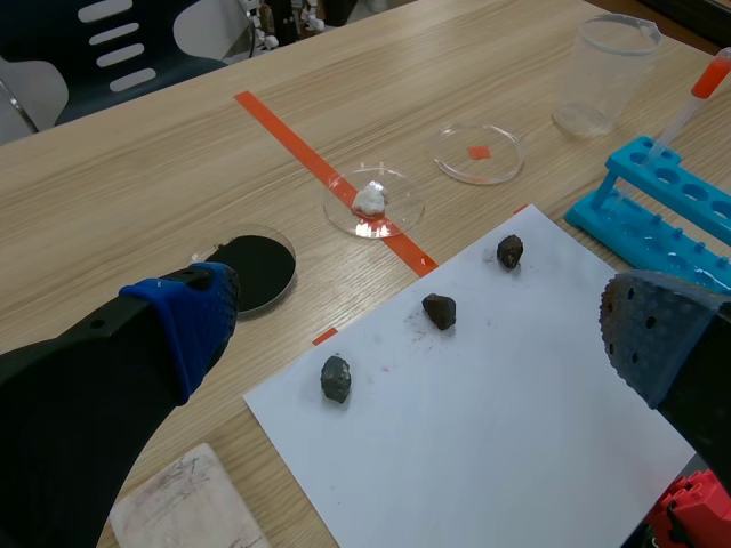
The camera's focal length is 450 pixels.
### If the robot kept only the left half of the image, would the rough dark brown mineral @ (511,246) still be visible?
no

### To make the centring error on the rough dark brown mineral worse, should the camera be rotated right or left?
left

